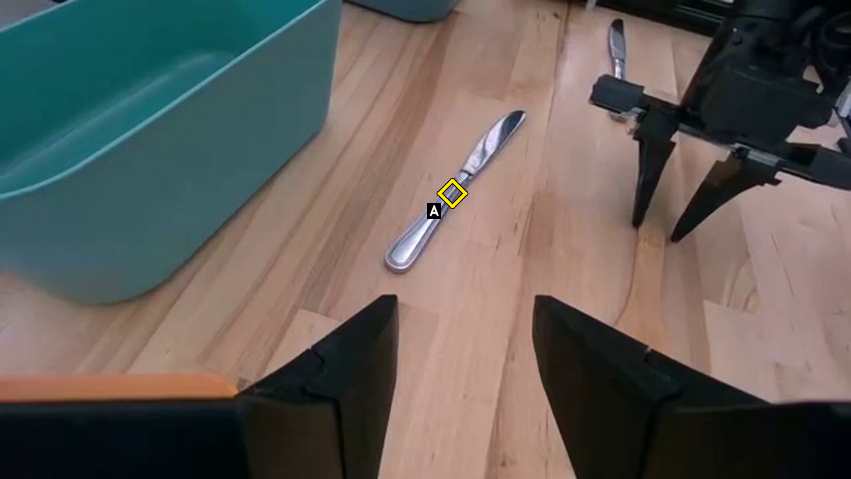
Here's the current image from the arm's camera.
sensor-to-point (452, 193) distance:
0.335 m
